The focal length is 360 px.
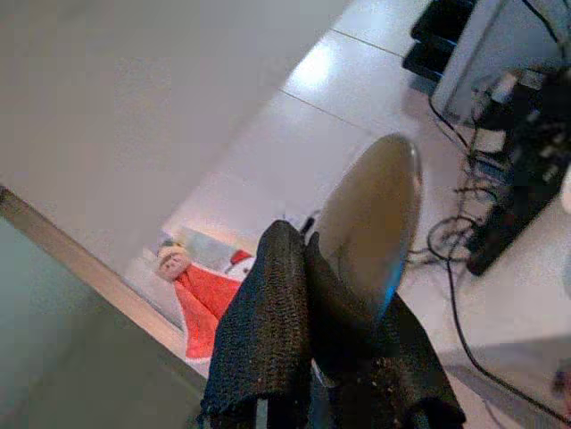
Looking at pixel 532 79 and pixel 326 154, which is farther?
pixel 326 154

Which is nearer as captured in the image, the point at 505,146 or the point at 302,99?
the point at 505,146

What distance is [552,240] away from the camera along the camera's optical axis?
17.46 inches

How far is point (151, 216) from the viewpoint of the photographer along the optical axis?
883 millimetres

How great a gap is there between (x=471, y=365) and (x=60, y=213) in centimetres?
98.0

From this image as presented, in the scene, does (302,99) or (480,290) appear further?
(302,99)

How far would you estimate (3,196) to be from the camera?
976 mm

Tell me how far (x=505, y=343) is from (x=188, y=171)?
2.480 feet

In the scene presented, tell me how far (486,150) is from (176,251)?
0.68 meters

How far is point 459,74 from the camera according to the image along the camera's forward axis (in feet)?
2.52

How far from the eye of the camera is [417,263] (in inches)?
28.39

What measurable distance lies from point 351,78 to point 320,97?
10.6 centimetres

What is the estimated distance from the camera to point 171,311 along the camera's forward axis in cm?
78.3

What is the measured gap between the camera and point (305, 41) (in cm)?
105.2

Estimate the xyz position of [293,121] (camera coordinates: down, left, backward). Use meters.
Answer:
(-0.229, -0.025, -0.944)

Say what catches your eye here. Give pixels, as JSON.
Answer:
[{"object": "metal spoon", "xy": [375, 210]}]

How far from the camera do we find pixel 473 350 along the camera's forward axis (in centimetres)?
51.4

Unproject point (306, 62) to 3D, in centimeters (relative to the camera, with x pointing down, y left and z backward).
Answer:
(-41.9, -6.5, -102.0)
